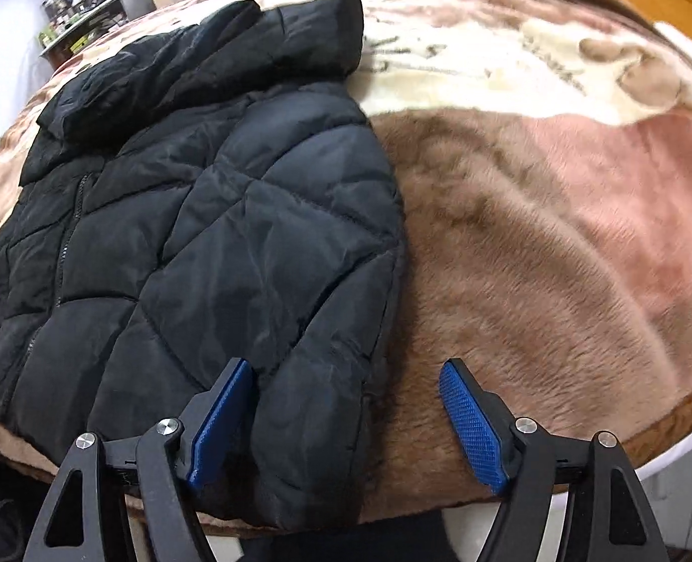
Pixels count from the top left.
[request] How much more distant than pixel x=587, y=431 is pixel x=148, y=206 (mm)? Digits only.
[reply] 60
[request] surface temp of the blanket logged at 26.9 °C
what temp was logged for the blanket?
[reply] 26.9 °C
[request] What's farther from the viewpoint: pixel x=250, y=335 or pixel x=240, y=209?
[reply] pixel x=240, y=209
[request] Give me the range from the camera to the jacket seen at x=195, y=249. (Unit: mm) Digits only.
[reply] 144
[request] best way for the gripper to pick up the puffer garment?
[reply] Pinch a fold of the fabric and lift slowly
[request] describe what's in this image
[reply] A black quilted puffer garment lies on a brown, pink and cream fuzzy blanket, with two blue-padded gripper fingers in the foreground.
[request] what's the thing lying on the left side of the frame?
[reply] A black quilted puffer jacket or vest
